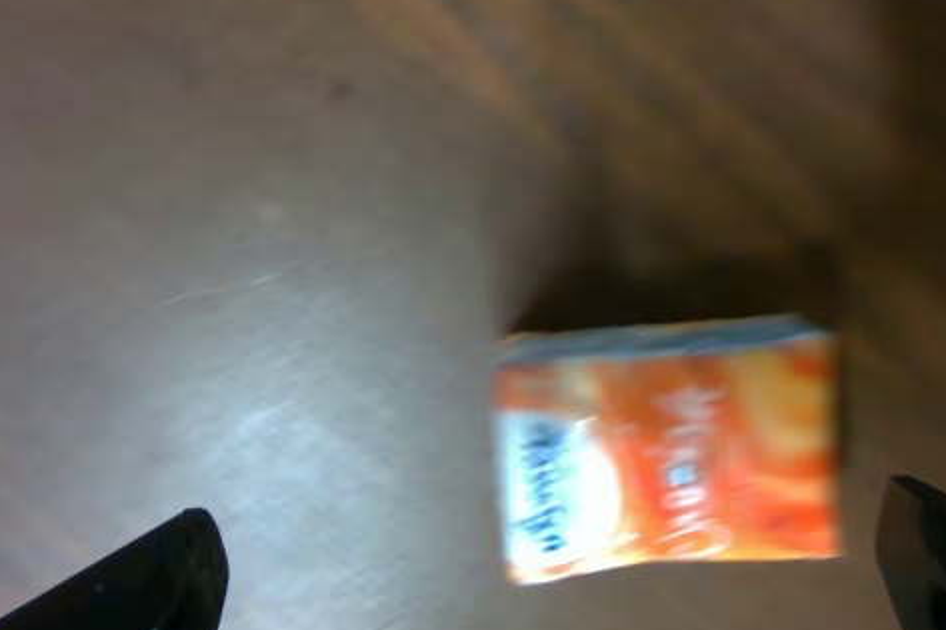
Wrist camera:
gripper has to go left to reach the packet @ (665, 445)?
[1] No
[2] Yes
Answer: [1] No
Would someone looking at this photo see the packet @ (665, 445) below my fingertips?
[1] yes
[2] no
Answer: [2] no
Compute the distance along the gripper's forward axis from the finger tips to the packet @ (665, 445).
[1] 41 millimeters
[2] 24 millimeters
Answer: [1] 41 millimeters
